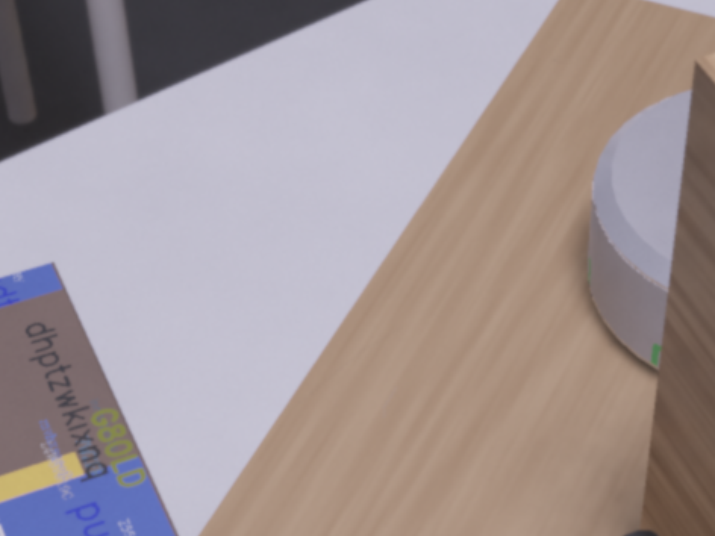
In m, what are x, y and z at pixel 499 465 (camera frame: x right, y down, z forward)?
(0.032, 0.045, 0.432)

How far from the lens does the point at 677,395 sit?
356mm

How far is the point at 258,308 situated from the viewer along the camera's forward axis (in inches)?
18.63

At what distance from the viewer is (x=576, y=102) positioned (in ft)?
1.73

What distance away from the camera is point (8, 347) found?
1.420 ft

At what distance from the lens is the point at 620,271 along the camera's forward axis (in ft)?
1.45

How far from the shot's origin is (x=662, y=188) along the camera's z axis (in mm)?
446

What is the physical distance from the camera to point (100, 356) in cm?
46.3

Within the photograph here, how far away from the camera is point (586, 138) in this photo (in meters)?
0.52

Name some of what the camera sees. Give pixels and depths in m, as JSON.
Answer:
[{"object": "box", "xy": [11, 498], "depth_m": 0.400}]
